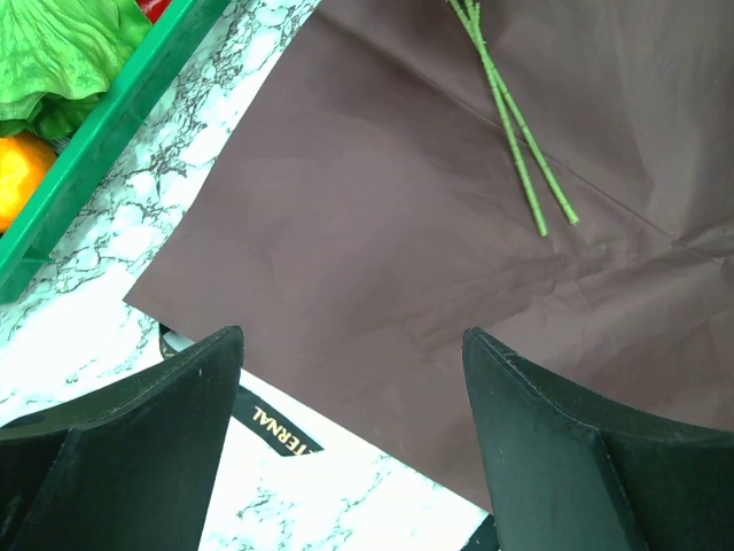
[INFO] the surface at (44, 186) observed depth: 28.5 cm.
[INFO] z offset the surface at (608, 346) from the surface at (76, 101): 7.0 cm.
[INFO] the surface at (563, 307) depth value: 37.0 cm.
[INFO] nearest to cam (the surface at (201, 273)|the surface at (108, 35)): The surface at (108, 35).
[INFO] lens-to-surface at (185, 507) distance: 10.5 cm.
[INFO] point-to-point distance the surface at (76, 101)–the surface at (44, 186): 6.4 cm.
[INFO] 3D distance between the surface at (563, 307) and the surface at (185, 507): 33.6 cm.
